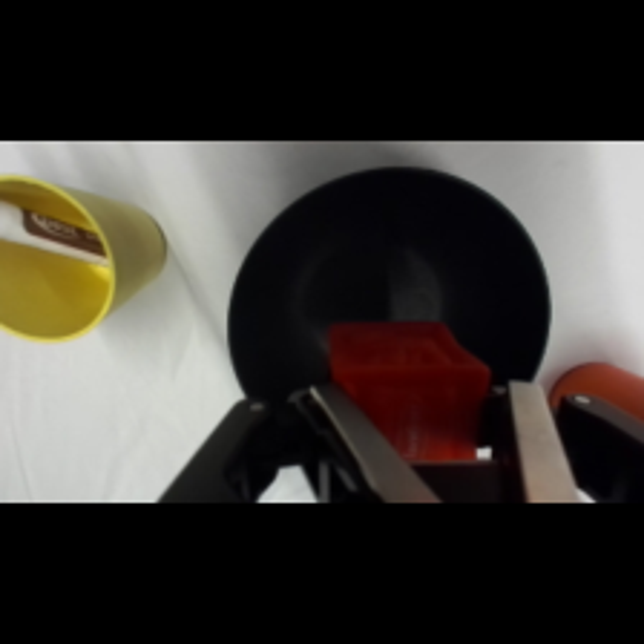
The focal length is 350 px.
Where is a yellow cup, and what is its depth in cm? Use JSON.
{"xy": [44, 297], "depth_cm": 20.7}
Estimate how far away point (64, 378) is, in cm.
27.3
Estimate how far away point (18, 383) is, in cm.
27.5
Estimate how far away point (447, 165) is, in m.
0.224
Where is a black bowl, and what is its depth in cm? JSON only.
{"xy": [406, 245], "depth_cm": 23.6}
